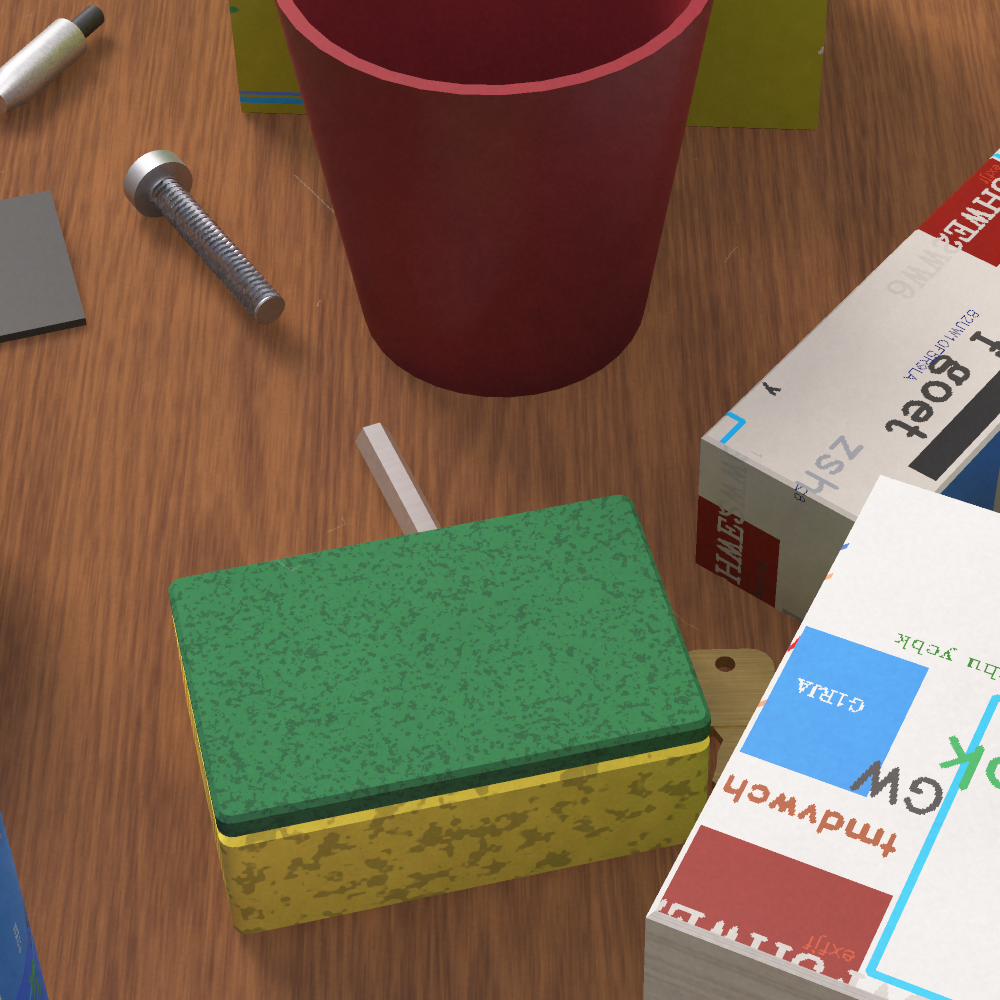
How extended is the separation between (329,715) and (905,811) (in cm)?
20.9

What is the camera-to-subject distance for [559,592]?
52.5cm

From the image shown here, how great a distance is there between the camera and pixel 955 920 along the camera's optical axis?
302 mm

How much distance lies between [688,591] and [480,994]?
10.4 centimetres

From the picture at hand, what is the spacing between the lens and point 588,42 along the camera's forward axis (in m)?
0.618

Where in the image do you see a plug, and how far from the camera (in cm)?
[46,58], 68.1 cm

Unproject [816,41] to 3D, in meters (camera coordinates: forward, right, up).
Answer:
(0.650, 0.073, 0.106)

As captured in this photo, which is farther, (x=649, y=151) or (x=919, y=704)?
(x=649, y=151)

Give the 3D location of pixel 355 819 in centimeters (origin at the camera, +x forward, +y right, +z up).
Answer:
(50.1, -2.6, -5.7)

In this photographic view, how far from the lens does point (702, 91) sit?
664 millimetres

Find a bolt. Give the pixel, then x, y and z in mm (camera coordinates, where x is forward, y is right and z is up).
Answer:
(172,200), at (642, -75, 68)

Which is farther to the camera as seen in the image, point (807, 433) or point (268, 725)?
point (807, 433)

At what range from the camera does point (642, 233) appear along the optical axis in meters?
0.590

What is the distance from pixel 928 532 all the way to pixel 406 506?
0.829 feet

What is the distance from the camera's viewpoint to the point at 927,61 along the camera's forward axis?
687 millimetres

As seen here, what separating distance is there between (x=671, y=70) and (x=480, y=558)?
0.104m

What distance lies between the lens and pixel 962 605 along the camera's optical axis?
13.07 inches

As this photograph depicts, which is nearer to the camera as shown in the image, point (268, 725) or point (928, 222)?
point (268, 725)

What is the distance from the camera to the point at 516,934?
1.702 ft
